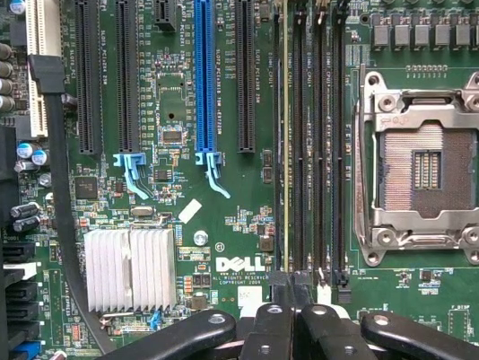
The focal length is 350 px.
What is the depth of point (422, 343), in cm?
8.9
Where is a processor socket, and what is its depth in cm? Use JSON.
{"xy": [427, 171], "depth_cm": 18.7}
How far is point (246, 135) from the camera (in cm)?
18.5
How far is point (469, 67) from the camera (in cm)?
18.6
